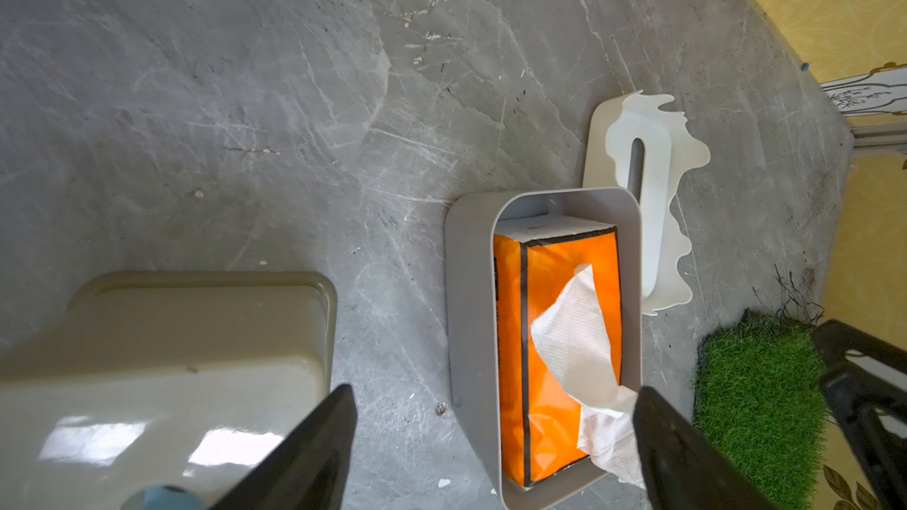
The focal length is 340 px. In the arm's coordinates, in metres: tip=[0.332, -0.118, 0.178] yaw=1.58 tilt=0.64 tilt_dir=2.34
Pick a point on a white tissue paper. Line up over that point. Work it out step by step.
White tissue paper: at (570, 338)
Going straight down, the gripper lands at: (375, 276)
Gap right in the picture: about 0.084 m
Gap up in the picture: about -0.020 m
Picture right, in the arm's axes = (cos(yaw), sin(yaw)) = (cos(1.58), sin(1.58)) = (-0.009, 1.000)
Picture up, in the arm's axes = (-sin(yaw), cos(yaw)) = (-1.000, -0.009)
Move = gap right * picture right + gap up * picture up = 0.084 * (-0.009, 1.000) + (-0.020) * (-1.000, -0.009) = (0.019, 0.084) m
Goal = tip + move = (0.332, -0.118) + (0.019, 0.084) = (0.351, -0.034) m
Length of the move = sqrt(0.019^2 + 0.084^2) = 0.086 m
Lined up already (within 0.02 m)? 0.086 >= 0.02, so no
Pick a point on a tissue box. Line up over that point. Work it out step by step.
Tissue box: at (543, 246)
Going straight down, the gripper lands at: (375, 276)
Gap right in the picture: about 0.086 m
Gap up in the picture: about 0.024 m
Picture right, in the arm's axes = (cos(yaw), sin(yaw)) = (cos(1.58), sin(1.58)) = (-0.009, 1.000)
Picture up, in the arm's axes = (-sin(yaw), cos(yaw)) = (-1.000, -0.009)
Move = gap right * picture right + gap up * picture up = 0.086 * (-0.009, 1.000) + 0.024 * (-1.000, -0.009) = (-0.025, 0.086) m
Goal = tip + move = (0.332, -0.118) + (-0.025, 0.086) = (0.307, -0.032) m
Length of the move = sqrt((-0.025)^2 + 0.086^2) = 0.090 m
Lined up already (within 0.02 m)? 0.090 >= 0.02, so no
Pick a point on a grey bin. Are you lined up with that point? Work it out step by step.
Grey bin: at (608, 205)
Going straight down, the gripper lands at: (375, 276)
Gap right in the picture: about 0.155 m
Gap up in the picture: about 0.048 m
Picture right, in the arm's axes = (cos(yaw), sin(yaw)) = (cos(1.58), sin(1.58)) = (-0.009, 1.000)
Picture up, in the arm's axes = (-sin(yaw), cos(yaw)) = (-1.000, -0.009)
Move = gap right * picture right + gap up * picture up = 0.155 * (-0.009, 1.000) + 0.048 * (-1.000, -0.009) = (-0.049, 0.155) m
Goal = tip + move = (0.332, -0.118) + (-0.049, 0.155) = (0.283, 0.037) m
Length of the move = sqrt((-0.049)^2 + 0.155^2) = 0.163 m
Lined up (within 0.02 m)? 0.163 >= 0.02, so no
